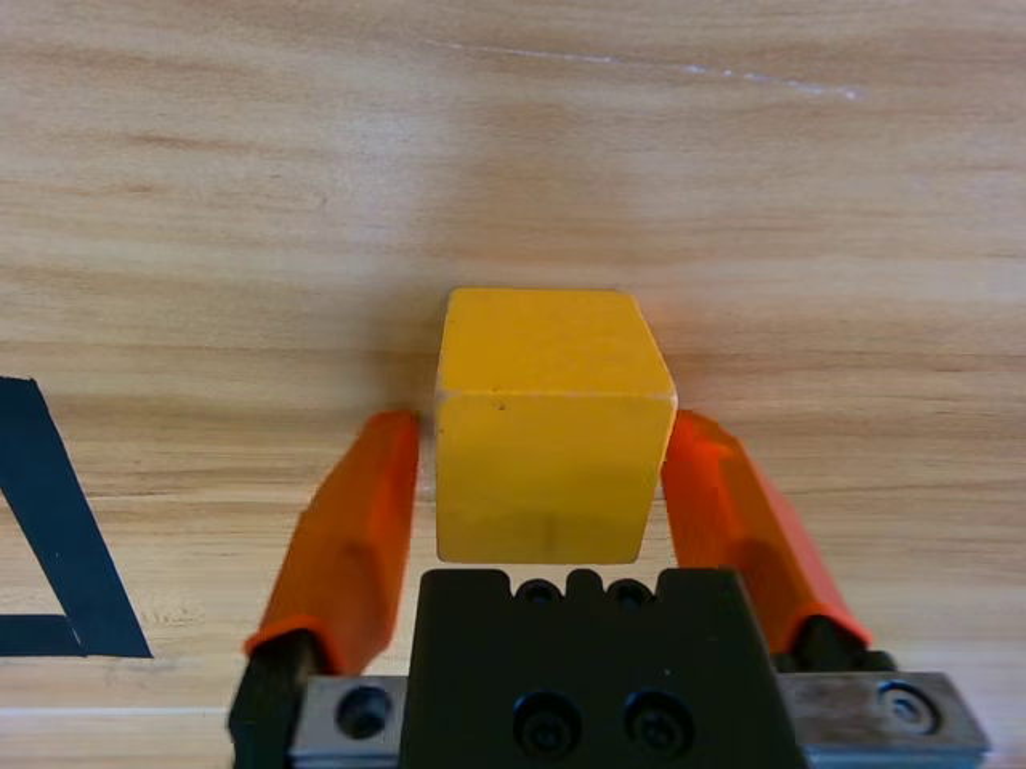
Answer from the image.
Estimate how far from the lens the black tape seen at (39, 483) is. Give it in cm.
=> 15.6 cm
